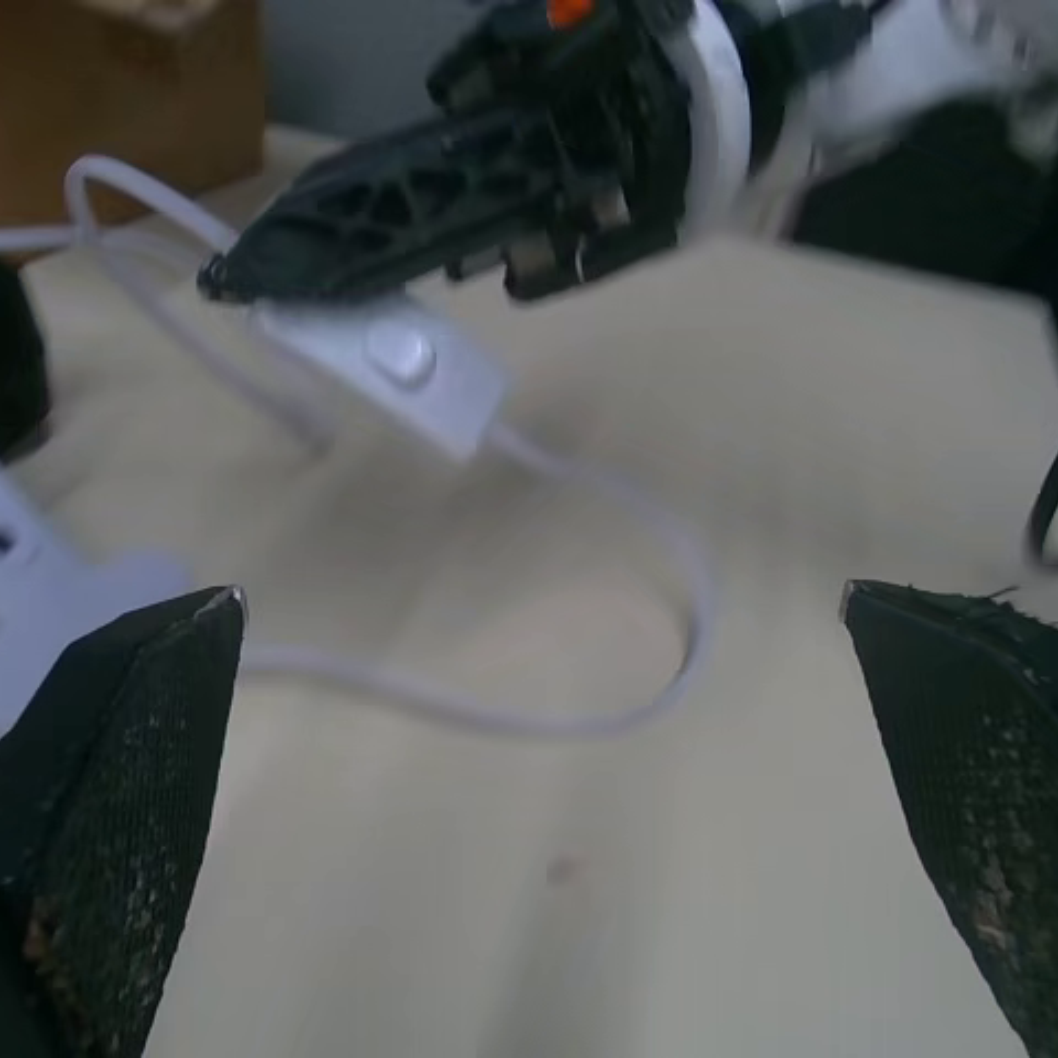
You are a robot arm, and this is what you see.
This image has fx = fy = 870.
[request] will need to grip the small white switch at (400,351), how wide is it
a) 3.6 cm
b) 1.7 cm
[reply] b) 1.7 cm
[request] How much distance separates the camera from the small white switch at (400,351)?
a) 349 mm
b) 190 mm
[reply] b) 190 mm
